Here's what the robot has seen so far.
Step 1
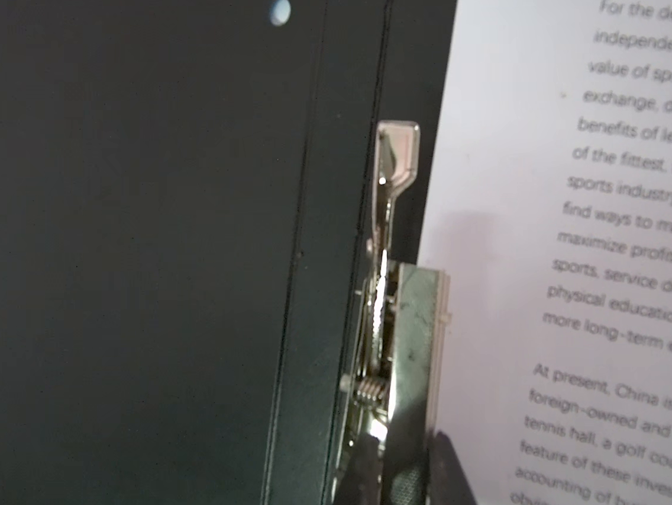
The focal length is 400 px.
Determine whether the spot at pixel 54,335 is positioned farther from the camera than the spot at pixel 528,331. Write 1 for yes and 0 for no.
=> 1
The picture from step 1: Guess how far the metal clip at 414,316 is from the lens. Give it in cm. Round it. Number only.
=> 9
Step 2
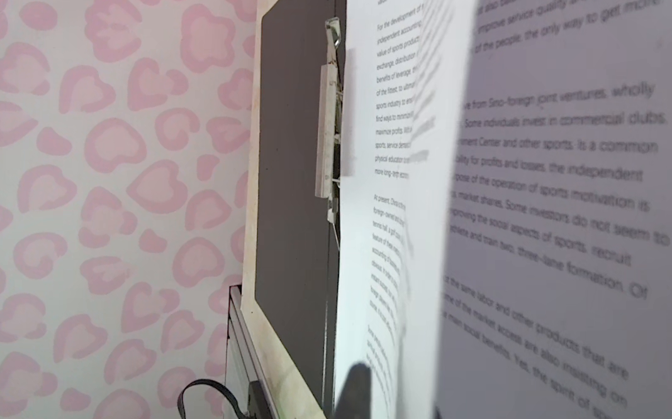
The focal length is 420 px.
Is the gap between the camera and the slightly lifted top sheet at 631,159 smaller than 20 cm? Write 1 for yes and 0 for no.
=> 1
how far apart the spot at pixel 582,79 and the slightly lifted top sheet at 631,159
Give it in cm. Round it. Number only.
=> 2
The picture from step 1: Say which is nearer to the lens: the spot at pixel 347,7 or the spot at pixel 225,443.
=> spot at pixel 347,7
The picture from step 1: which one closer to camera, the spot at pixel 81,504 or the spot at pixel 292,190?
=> spot at pixel 292,190
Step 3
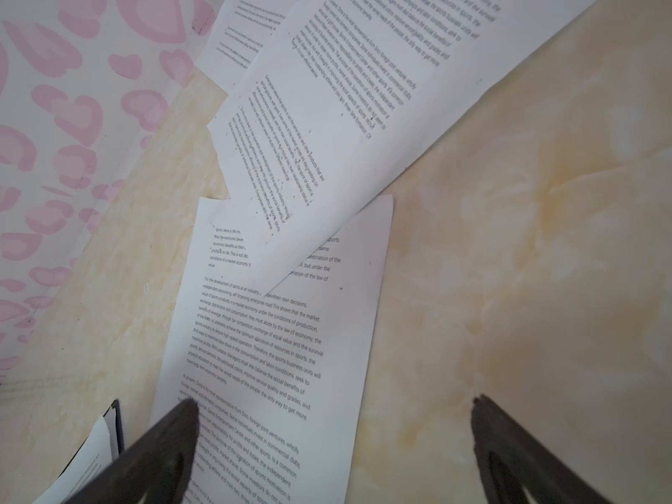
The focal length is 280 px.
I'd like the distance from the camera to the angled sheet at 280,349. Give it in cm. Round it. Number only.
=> 20
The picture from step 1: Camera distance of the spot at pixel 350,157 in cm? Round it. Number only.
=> 12
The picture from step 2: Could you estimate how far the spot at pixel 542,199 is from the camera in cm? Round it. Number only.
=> 12
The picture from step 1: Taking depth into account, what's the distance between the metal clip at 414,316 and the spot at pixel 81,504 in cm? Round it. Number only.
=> 16
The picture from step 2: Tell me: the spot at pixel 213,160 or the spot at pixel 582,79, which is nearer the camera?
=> spot at pixel 582,79
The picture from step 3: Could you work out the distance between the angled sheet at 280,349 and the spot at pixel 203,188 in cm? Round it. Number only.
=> 20
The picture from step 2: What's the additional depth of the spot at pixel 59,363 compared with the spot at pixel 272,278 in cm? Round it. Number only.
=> 21
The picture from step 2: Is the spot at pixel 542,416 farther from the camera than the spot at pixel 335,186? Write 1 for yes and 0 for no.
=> 0
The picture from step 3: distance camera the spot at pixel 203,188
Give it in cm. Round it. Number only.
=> 30
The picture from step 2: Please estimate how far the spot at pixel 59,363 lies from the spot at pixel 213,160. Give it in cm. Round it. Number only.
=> 32
